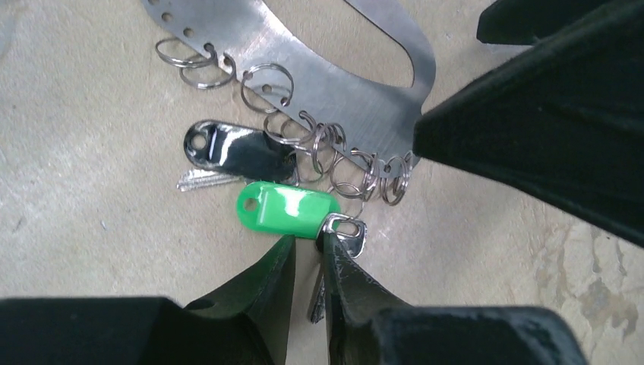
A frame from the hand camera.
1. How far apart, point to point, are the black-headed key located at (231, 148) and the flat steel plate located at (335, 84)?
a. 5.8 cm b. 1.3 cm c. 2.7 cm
a
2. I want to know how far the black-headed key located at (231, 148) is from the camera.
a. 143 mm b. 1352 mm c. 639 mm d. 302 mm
a
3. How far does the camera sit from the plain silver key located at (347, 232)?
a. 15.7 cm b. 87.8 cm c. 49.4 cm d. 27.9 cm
a
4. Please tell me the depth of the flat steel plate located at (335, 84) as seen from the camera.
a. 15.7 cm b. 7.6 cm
a
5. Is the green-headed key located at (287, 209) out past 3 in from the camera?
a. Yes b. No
a
